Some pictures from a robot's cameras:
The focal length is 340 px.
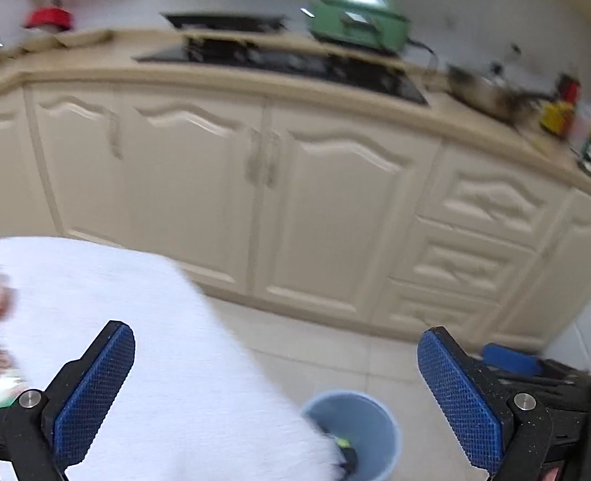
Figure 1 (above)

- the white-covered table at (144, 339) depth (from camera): 25.2 centimetres
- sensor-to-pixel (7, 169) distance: 72.7 centimetres
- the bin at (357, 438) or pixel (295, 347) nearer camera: The bin at (357, 438)
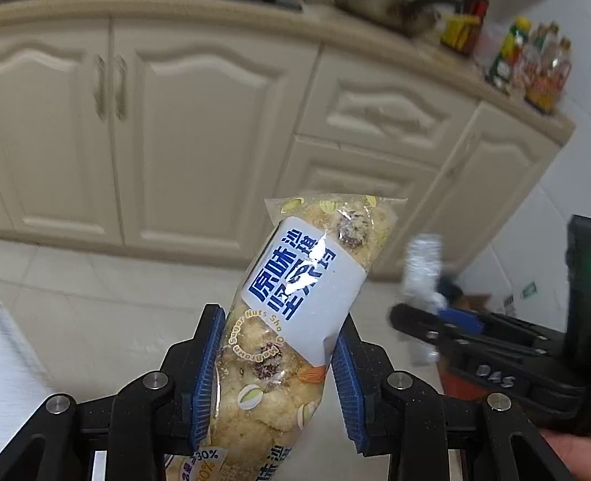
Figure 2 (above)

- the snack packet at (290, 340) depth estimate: 9.8 centimetres
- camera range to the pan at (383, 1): 67.3 centimetres
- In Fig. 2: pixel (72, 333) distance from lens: 78.4 centimetres
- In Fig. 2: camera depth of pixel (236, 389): 9.1 centimetres
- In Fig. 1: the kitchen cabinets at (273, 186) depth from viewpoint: 81.2 centimetres
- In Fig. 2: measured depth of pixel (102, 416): 6.3 centimetres
